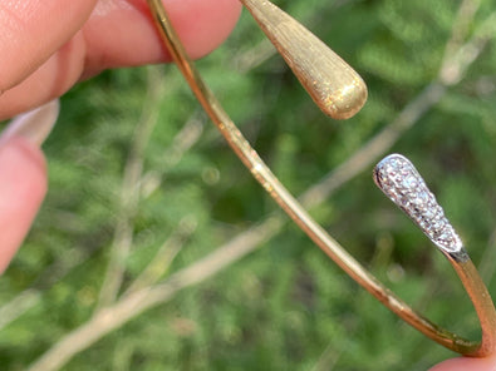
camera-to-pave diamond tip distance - 13 centimetres.
